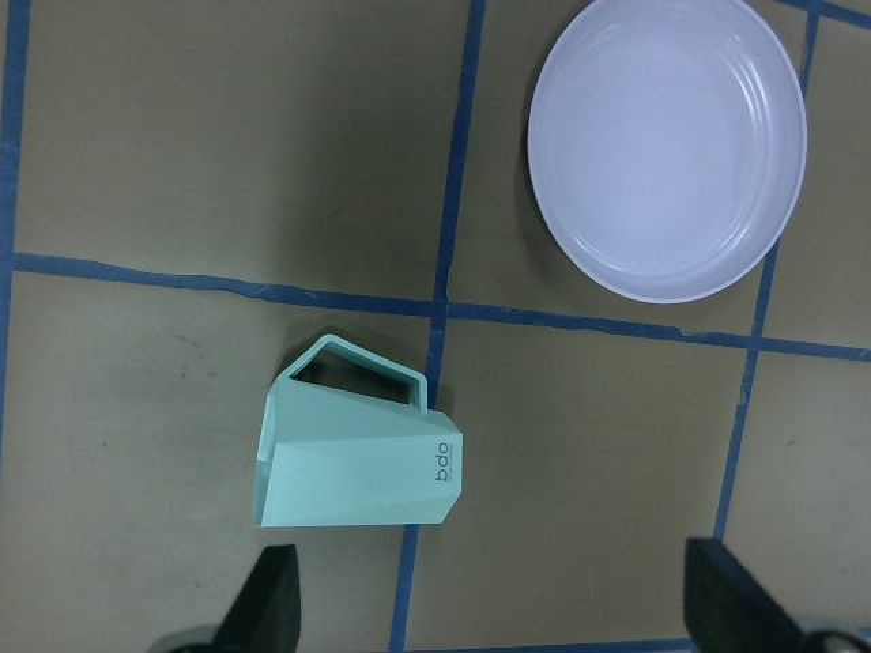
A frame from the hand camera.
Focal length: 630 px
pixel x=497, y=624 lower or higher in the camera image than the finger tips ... lower
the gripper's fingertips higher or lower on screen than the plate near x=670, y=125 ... lower
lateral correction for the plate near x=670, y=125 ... right 13.8 centimetres
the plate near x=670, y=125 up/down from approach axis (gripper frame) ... up 16.2 centimetres
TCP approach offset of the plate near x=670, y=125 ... 27.9 centimetres
